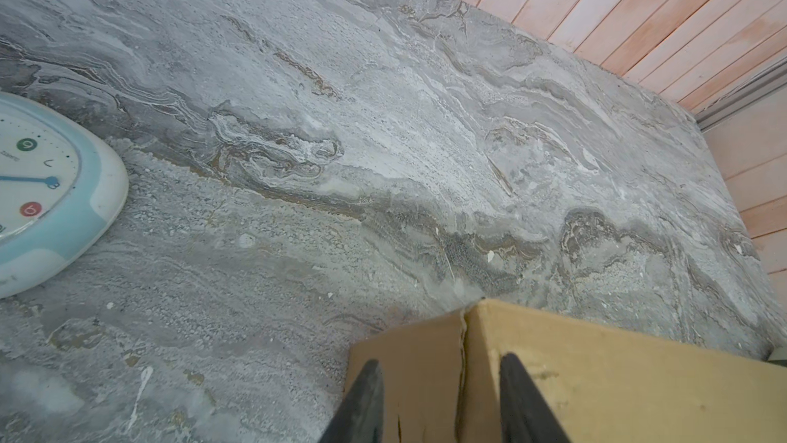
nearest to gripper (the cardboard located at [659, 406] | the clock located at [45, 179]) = The cardboard.
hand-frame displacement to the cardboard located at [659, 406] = 8.9 cm to the right, 5.0 cm down and 2.2 cm forward.
